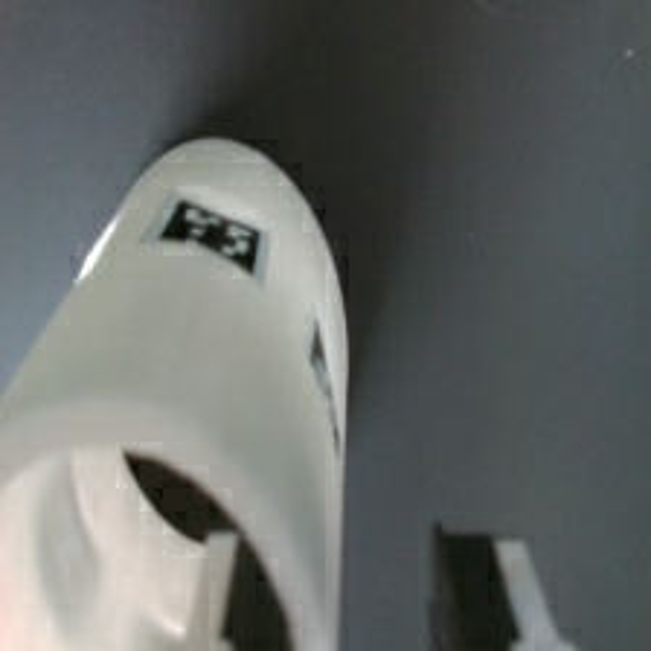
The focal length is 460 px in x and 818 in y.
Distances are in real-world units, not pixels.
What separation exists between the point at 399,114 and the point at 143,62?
8.3 cm

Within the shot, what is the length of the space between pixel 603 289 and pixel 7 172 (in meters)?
0.206

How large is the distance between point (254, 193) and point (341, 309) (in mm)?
54

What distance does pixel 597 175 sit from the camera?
16.2cm

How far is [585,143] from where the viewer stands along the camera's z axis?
0.160 m

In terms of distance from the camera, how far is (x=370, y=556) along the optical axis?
177 mm

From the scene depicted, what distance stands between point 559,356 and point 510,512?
0.039m

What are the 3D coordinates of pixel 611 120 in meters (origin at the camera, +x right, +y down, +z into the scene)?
(0.098, -0.039, 0.159)

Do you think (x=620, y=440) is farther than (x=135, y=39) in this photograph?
Yes

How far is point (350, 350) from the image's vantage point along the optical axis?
16.5cm

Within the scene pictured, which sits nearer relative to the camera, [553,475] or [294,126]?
[294,126]

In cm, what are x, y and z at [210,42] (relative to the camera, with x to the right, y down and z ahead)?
(-3.8, -5.0, 14.7)

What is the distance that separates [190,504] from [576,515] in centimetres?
14.6

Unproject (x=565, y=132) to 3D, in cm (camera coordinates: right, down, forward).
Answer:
(8.1, -3.7, 15.9)

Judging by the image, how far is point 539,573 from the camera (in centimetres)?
18.3

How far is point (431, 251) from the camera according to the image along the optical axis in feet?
0.531

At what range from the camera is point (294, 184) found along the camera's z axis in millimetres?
155

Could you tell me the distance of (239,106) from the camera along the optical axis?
5.93 inches

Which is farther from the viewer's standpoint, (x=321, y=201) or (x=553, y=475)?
(x=553, y=475)

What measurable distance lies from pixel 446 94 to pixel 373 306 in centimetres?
4.7

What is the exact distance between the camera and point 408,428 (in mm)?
171
